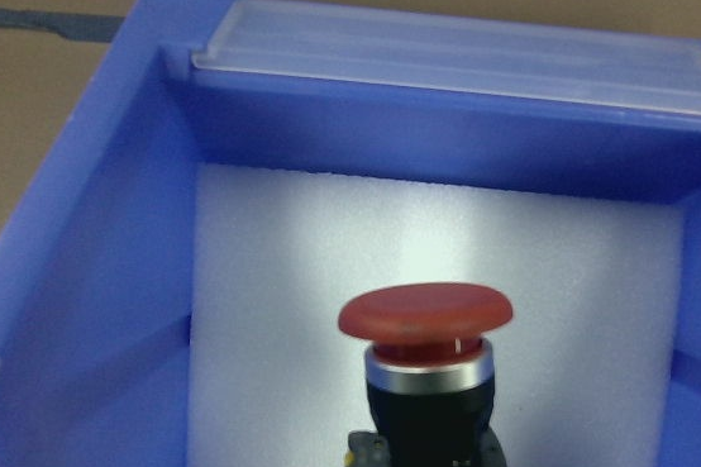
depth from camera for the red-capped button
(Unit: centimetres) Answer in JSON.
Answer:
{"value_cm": 12.9}
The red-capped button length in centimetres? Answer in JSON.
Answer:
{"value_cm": 4.1}
